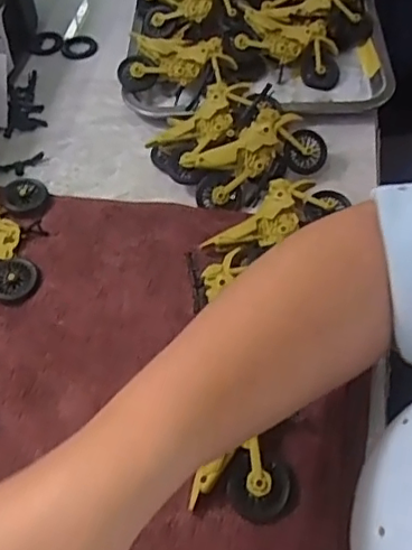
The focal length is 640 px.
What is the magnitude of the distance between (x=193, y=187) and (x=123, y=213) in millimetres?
63

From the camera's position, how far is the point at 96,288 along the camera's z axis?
1.640 feet

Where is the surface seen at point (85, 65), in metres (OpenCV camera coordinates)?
(-0.133, -0.230, 0.691)

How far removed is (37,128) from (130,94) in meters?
0.098

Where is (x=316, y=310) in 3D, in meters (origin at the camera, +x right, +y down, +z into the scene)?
(0.054, 0.017, 0.317)

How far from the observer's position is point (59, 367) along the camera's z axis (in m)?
0.458

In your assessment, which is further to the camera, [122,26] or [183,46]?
[122,26]

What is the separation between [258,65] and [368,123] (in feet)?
0.450

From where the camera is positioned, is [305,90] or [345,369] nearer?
[345,369]

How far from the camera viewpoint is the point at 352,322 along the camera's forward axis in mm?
323

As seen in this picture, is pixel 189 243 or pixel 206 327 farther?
pixel 189 243

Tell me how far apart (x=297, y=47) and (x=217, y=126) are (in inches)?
5.65

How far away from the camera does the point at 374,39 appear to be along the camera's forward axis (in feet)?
2.113

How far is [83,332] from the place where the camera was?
474mm

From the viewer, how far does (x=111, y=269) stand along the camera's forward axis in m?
0.509

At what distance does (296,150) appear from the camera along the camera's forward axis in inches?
21.04

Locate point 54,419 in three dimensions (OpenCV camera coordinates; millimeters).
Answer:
(-99, 94, 435)

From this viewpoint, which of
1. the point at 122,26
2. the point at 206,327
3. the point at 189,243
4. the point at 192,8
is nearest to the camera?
the point at 206,327

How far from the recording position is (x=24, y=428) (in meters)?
0.432

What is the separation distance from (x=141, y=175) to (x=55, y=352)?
0.612 feet

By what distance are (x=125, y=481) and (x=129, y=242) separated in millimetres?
295

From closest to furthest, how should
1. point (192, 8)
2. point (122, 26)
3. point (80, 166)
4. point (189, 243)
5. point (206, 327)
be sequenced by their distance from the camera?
point (206, 327), point (189, 243), point (80, 166), point (192, 8), point (122, 26)

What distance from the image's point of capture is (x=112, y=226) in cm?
53.2
